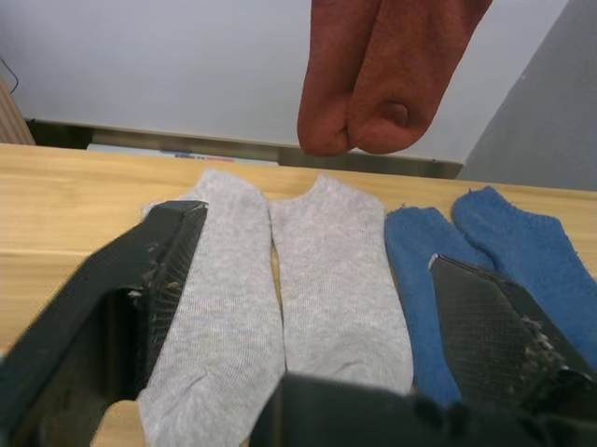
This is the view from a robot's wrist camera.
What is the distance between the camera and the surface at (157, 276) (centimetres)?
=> Roughly 6.4 cm from the viewpoint.
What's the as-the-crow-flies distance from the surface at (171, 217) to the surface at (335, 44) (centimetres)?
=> Best guess: 21.0 cm.
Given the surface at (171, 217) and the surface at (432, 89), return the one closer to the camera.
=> The surface at (171, 217) is nearer the lens.
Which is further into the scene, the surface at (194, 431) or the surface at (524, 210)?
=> The surface at (524, 210) is farther.
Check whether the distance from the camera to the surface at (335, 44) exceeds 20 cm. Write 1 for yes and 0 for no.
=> 1
